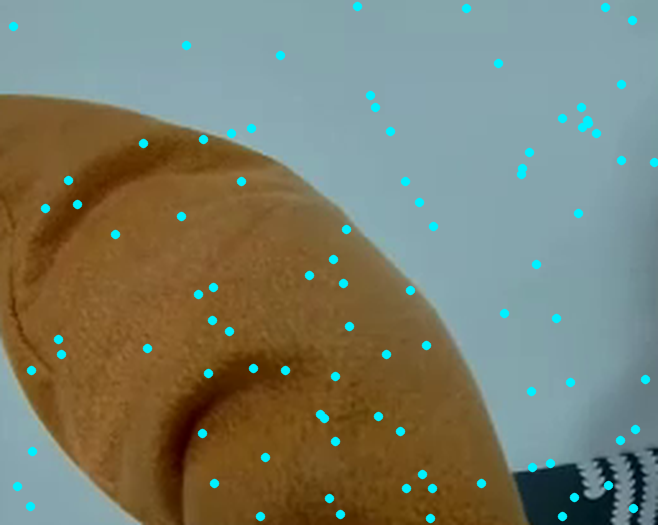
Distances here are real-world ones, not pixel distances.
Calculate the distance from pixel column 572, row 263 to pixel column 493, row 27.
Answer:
328 millimeters.
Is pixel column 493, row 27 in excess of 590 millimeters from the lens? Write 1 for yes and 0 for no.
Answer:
0
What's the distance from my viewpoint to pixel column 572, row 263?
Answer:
486 millimeters.
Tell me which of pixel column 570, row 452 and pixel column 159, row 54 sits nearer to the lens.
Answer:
Pixel column 159, row 54.
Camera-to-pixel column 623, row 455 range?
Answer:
537 millimeters.
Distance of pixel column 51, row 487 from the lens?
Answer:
579 millimeters.
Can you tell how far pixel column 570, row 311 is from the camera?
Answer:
502 millimeters.
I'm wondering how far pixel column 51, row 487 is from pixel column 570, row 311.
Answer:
961 millimeters.
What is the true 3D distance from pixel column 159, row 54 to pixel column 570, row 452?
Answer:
867 millimeters.
